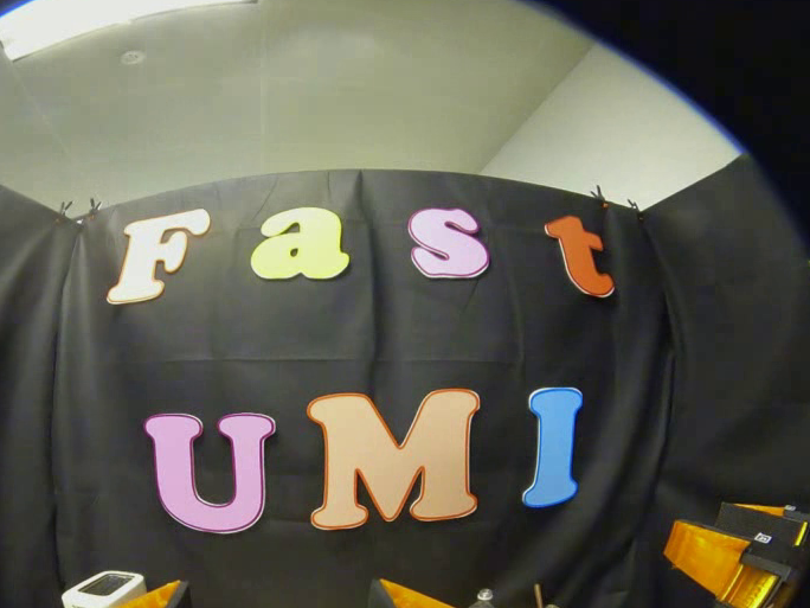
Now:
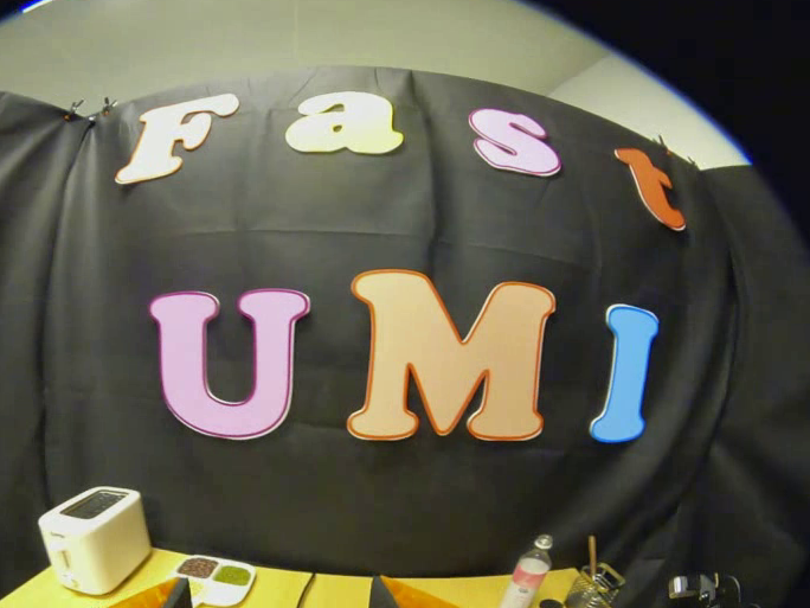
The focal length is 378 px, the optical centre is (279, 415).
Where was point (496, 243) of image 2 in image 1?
[427, 355]
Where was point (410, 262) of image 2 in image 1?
[354, 383]
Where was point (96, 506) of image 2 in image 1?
[108, 586]
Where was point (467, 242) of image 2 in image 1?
[402, 357]
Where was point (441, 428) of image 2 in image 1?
[387, 516]
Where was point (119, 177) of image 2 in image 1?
[109, 297]
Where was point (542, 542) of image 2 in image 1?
[484, 595]
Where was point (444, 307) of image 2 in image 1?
[383, 420]
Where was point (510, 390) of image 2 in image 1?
[444, 480]
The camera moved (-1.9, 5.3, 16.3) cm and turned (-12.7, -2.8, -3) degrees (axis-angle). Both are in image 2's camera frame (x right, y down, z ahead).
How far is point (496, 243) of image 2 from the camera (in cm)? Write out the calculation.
Match in image 1: (427, 355)
Lens distortion: too large to triangulate
Depth ≈ 50.8 cm
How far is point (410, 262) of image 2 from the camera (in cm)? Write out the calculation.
Match in image 1: (354, 383)
Lens distortion: too large to triangulate
Depth ≈ 55.8 cm
